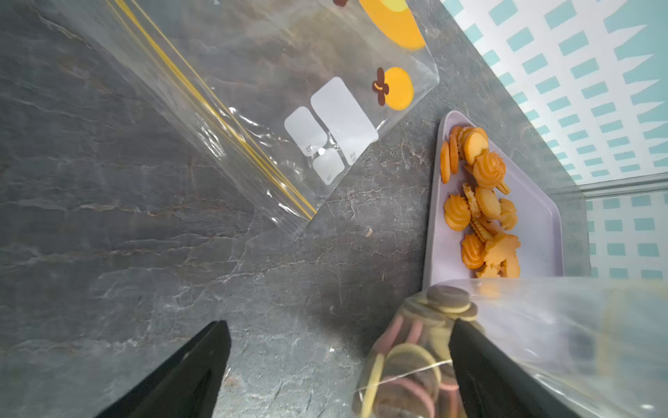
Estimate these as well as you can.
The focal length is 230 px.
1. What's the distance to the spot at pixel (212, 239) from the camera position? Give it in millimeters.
139 millimeters
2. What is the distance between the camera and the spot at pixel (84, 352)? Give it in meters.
0.106 meters
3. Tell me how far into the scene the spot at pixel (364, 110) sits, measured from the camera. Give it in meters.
0.159 meters
